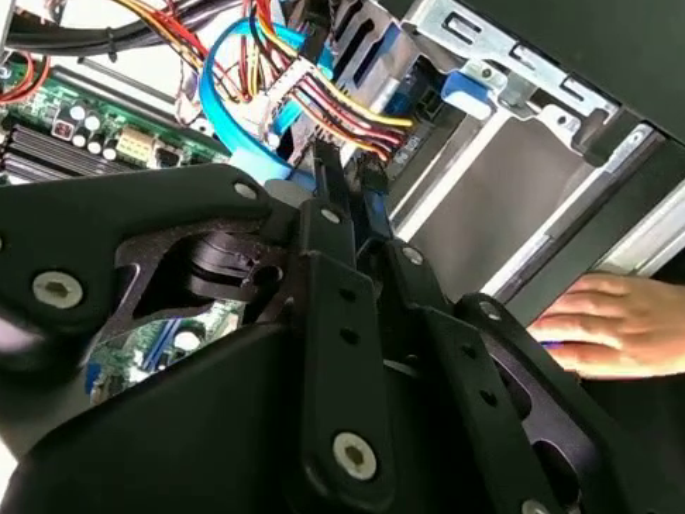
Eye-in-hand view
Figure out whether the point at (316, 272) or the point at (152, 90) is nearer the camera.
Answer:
The point at (316, 272)
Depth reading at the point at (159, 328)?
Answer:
16.7 inches
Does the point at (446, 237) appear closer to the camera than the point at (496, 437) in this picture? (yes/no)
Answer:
No
